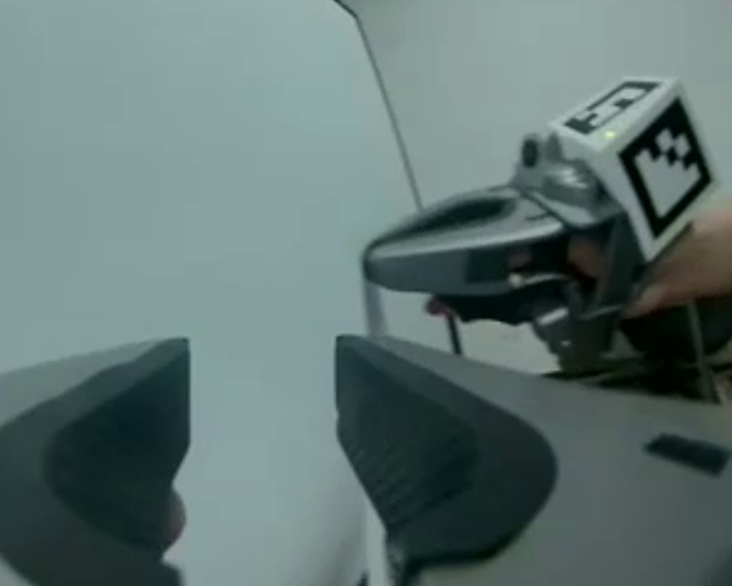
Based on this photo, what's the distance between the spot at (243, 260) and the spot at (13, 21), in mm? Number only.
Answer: 236
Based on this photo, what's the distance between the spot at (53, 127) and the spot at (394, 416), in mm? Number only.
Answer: 215
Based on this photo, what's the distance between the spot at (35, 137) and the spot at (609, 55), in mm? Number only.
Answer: 2120
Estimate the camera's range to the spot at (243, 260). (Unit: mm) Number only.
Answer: 287
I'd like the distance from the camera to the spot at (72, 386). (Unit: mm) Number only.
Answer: 60
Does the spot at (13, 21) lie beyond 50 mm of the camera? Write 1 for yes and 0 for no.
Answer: 1
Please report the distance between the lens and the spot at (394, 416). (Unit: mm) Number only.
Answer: 89
